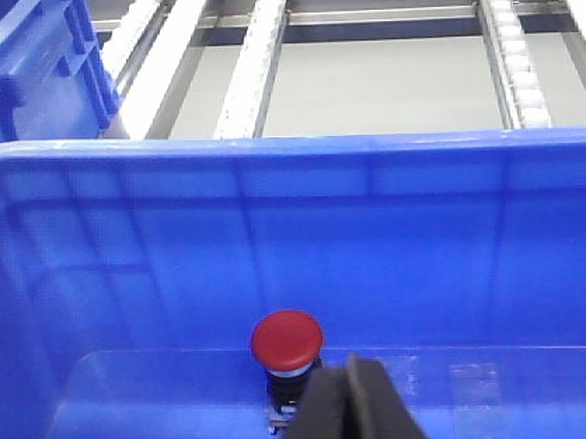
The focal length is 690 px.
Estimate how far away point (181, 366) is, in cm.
45.5
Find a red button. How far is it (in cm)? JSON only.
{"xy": [288, 338], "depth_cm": 36.9}
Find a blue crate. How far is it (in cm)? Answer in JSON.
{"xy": [568, 293], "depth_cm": 41.2}
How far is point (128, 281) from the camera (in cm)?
42.3
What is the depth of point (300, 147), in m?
0.356
